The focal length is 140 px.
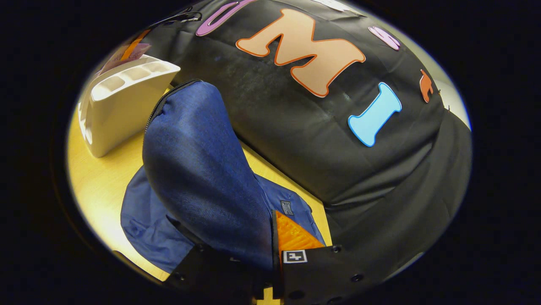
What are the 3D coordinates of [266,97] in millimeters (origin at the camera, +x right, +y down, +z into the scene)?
(-14, -221, 410)

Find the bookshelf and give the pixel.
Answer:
[123, 106]

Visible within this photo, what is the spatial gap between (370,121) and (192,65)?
72.4 centimetres

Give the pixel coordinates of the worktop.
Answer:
(97, 177)

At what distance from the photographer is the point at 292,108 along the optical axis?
1.389ft

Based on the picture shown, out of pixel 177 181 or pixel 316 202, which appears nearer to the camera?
pixel 177 181

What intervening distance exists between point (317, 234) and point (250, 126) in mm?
433

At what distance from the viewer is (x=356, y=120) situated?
410mm

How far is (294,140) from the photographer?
483mm

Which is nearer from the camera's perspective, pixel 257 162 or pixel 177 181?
pixel 177 181

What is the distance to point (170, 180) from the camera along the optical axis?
6.1 cm

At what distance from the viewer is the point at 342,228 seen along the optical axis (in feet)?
2.075

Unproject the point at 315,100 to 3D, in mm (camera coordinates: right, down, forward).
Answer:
(146, -211, 399)

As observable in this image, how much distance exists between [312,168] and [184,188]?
20.38 inches

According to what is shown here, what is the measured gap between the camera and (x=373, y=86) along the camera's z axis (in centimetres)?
32.9

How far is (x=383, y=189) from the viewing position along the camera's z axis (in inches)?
20.39

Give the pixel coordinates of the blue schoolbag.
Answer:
[199, 177]

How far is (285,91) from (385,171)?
611mm

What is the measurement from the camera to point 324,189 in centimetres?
58.3

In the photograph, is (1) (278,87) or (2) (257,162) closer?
(1) (278,87)
